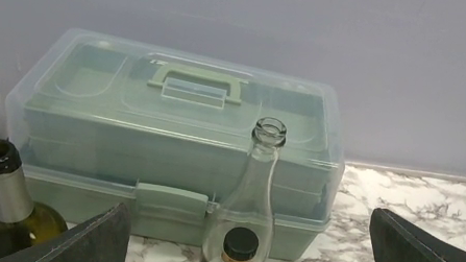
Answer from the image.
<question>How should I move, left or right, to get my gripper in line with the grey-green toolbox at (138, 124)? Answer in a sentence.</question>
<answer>With respect to the fingers, the grey-green toolbox is located on the left.</answer>
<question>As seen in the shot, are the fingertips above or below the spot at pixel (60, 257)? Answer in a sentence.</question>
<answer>The fingertips appear above the spot at pixel (60, 257) in the shot.</answer>
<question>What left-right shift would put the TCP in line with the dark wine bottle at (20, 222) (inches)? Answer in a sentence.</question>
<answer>Lining my fingers up with the dark wine bottle at (20, 222) takes a sideways move of 7.9 inches left.</answer>
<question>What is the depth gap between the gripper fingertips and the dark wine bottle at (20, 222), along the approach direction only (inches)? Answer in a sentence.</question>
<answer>The along-axis distance from the fingertips to the dark wine bottle at (20, 222) works out to 3.9 inches.</answer>
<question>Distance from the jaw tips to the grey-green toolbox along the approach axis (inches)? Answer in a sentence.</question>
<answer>The forward offset of the grey-green toolbox from the gripper's fingertips along the gripper's axis is 10.2 inches.</answer>
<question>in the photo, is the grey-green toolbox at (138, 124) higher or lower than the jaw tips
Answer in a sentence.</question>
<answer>The grey-green toolbox at (138, 124) is higher in the photo.</answer>
